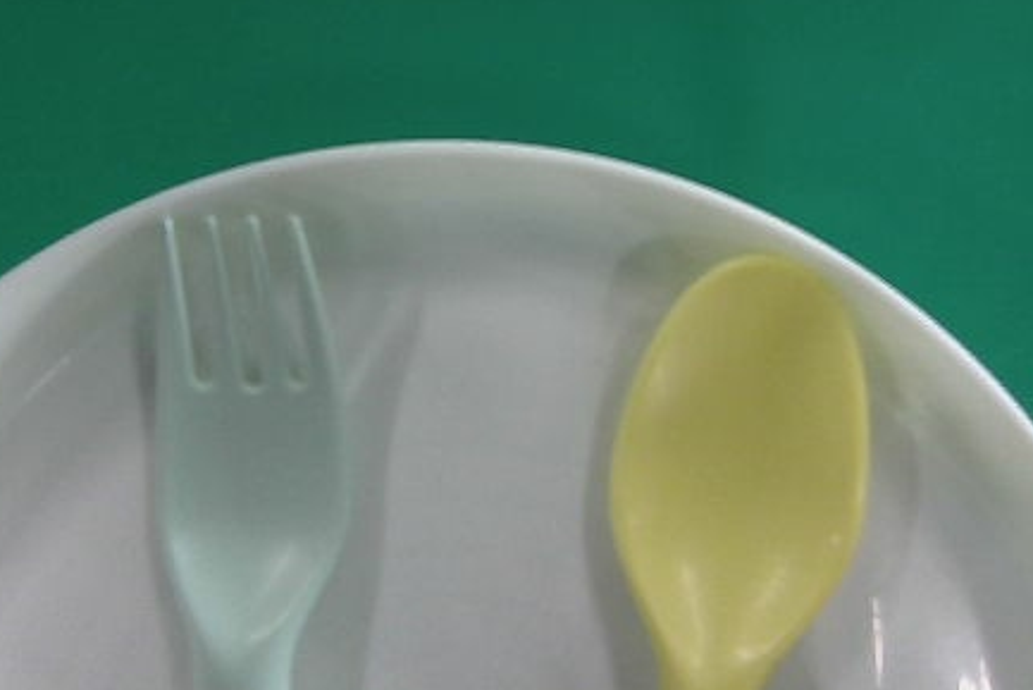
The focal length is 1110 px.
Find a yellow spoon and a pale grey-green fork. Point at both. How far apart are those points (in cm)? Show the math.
Yellow spoon: at (743, 464), depth ≈ 14.8 cm
Pale grey-green fork: at (242, 488), depth ≈ 15.3 cm
Difference across the image ≈ 6.9 cm
Depth difference = 15.3 − 14.8 = 0.5 cm
Distance = √(difference across the image² + depth difference²) = √(6.9² + 0.5²) = 6.9 cm
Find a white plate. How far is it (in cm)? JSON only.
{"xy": [471, 318], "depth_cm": 15.7}
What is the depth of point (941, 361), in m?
0.15
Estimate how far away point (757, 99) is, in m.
0.16
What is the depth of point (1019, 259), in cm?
16.0
